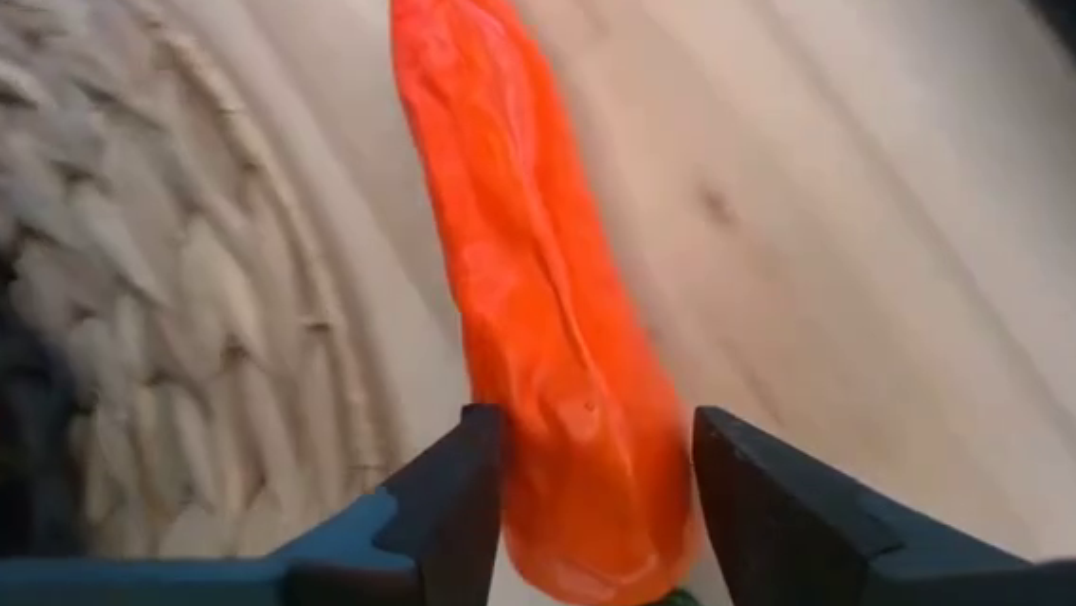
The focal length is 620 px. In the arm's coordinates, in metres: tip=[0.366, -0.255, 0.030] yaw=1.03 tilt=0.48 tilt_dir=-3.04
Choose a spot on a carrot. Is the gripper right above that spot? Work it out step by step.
Carrot: pixel (559, 355)
Where the gripper would land: (608, 428)
Error right in the image ≈ -0.008 m
Error up in the image ≈ 0.013 m
Image right, in the arm's axes = (cos(yaw), sin(yaw)) = (cos(1.03), sin(1.03)) = (0.515, 0.857)
Image up, in the arm's axes = (-sin(yaw), cos(yaw)) = (-0.857, 0.515)
Move = error right · image right + error up · image up = -0.008 · (0.515, 0.857) + 0.013 · (-0.857, 0.515) = (-0.015, 0.000) m
New position = tip + move = (0.366, -0.255) + (-0.015, 0.000) = (0.351, -0.255) m
Length of the move = √((-0.015)² + 0.000²) = 0.015 m
Lined up (within 0.02 m)? 0.015 < 0.02, so yes
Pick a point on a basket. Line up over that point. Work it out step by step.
Basket: pixel (118, 178)
Where the gripper would land: (608, 428)
Error right in the image ≈ -0.128 m
Error up in the image ≈ 0.056 m
Image right, in the arm's axes = (cos(yaw), sin(yaw)) = (cos(1.03), sin(1.03)) = (0.515, 0.857)
Image up, in the arm's axes = (-sin(yaw), cos(yaw)) = (-0.857, 0.515)
Move = error right · image right + error up · image up = -0.128 · (0.515, 0.857) + 0.056 · (-0.857, 0.515) = (-0.114, -0.081) m
New position = tip + move = (0.366, -0.255) + (-0.114, -0.081) = (0.252, -0.336) m
Length of the move = √((-0.114)² + (-0.081)²) = 0.140 m
Lined up before moving (within 0.02 m)? 0.140 ≥ 0.02, so no
